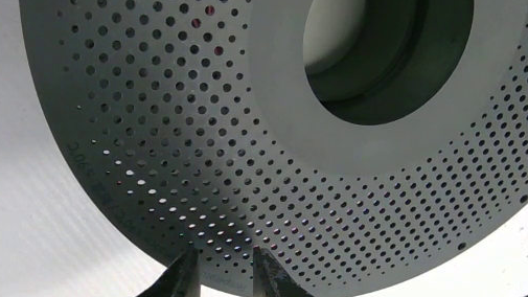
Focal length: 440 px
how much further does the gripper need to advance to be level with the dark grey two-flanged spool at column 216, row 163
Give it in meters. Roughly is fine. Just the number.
0.02
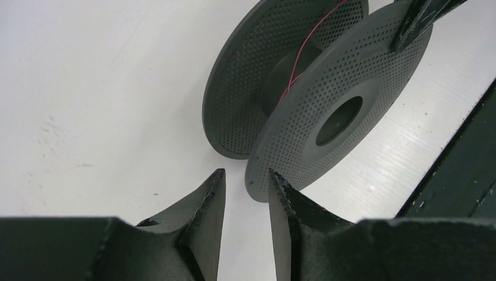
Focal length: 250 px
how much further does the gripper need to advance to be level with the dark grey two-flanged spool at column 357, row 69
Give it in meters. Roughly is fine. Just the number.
0.06
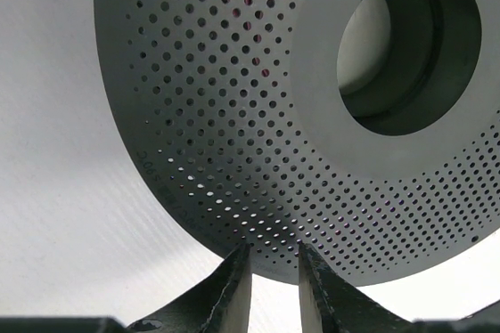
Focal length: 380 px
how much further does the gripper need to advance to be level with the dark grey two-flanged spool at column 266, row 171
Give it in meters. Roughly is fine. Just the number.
0.02
